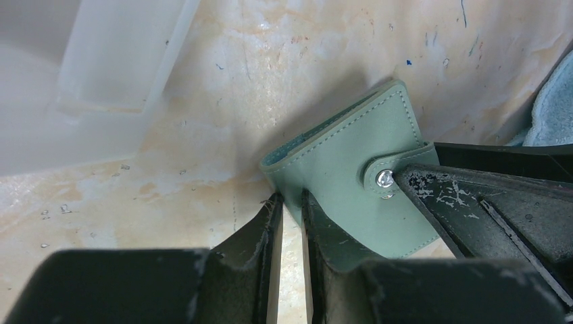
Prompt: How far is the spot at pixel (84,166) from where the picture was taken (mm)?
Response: Approximately 112 mm.

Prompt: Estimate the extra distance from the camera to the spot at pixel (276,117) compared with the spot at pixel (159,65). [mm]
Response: Approximately 56 mm.

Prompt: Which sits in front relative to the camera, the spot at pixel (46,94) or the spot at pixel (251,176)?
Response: The spot at pixel (46,94).

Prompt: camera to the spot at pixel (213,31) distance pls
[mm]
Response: Approximately 109 mm.

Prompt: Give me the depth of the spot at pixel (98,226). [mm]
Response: Approximately 124 mm.

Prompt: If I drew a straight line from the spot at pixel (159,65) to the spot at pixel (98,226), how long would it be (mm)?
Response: Approximately 85 mm.

